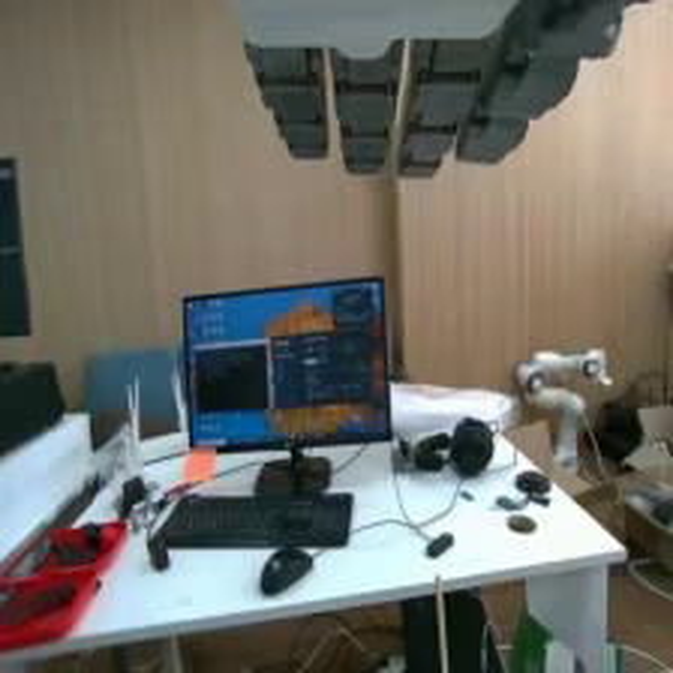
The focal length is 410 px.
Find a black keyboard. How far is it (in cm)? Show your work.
Pixel: (256, 521)
Edges: (163, 524), (349, 520)
Size in the image = sqrt((349 - 163)^2 + (524 - 520)^2) = 186 px
True size ≈ 43.1 cm
Depth = focal length * true size / size in the image = 410 * 43.1 / 186 = 95.0 cm
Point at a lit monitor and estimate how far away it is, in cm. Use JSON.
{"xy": [286, 368], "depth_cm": 107.7}
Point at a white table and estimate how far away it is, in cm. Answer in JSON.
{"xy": [494, 557], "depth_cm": 78.0}
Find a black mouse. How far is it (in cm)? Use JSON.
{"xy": [286, 569], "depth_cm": 75.6}
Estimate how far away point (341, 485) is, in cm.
106.7
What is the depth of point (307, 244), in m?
2.70
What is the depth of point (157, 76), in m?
2.55
